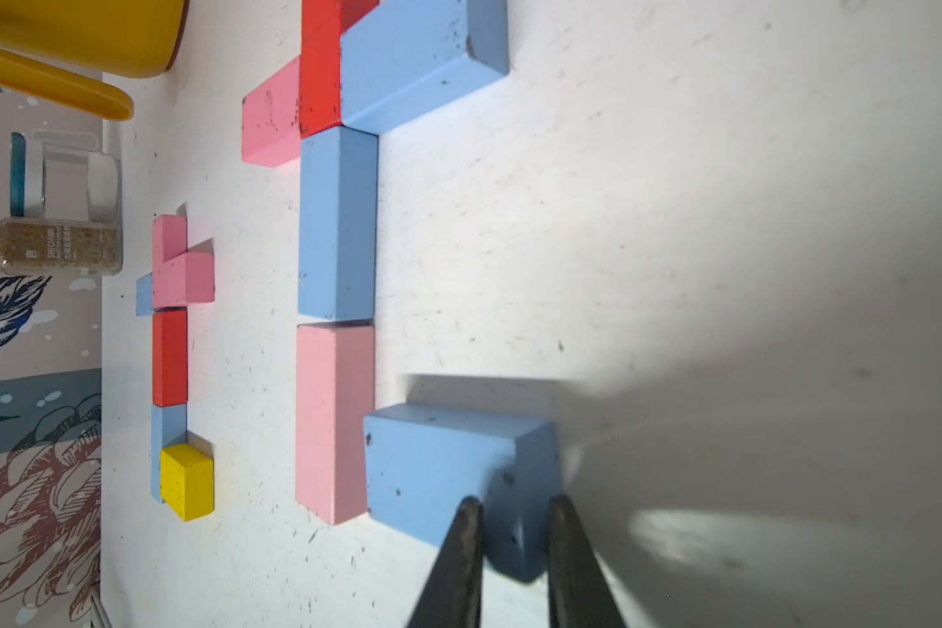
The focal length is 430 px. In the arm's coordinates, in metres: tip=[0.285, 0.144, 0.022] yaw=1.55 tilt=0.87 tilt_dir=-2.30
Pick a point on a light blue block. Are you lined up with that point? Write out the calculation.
Light blue block: pixel (437, 472)
Where the gripper would land if lowered vertically: (518, 519)
Gap right in the picture ≈ -0.022 m
Gap up in the picture ≈ 0.005 m
Picture right, in the arm's axes = (cos(yaw), sin(yaw)) = (cos(1.55), sin(1.55)) = (0.021, 1.000)
Picture up, in the arm's axes = (-sin(yaw), cos(yaw)) = (-1.000, 0.021)
Move = gap right * picture right + gap up * picture up = -0.022 * (0.021, 1.000) + 0.005 * (-1.000, 0.021) = (-0.005, -0.022) m
Target = tip + move = (0.285, 0.144) + (-0.005, -0.022) = (0.280, 0.122) m
Distance to move = sqrt((-0.005)^2 + (-0.022)^2) = 0.023 m
Lined up (within 0.02 m)? 0.023 >= 0.02, so no
